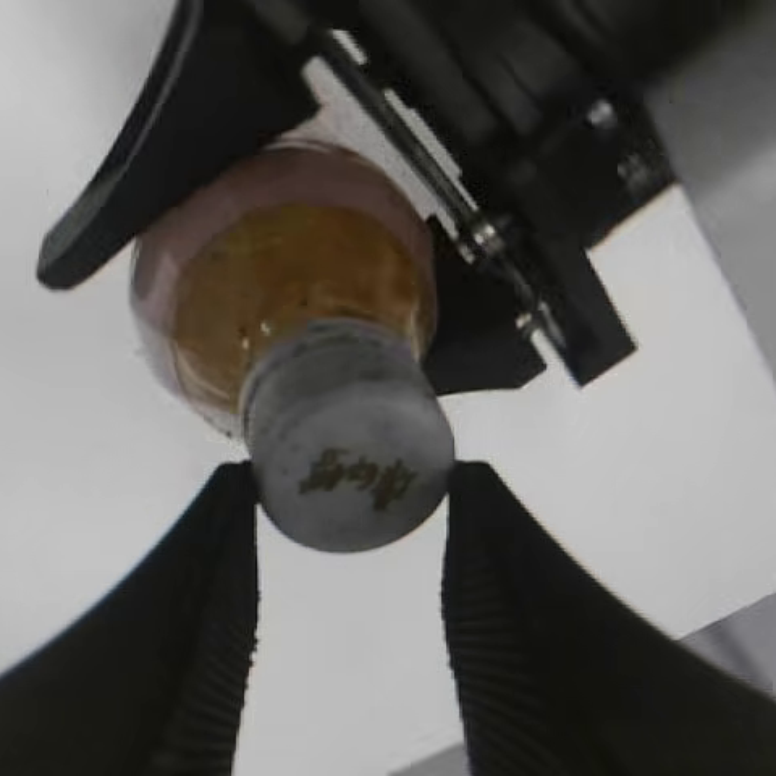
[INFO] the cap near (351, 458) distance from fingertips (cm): 2
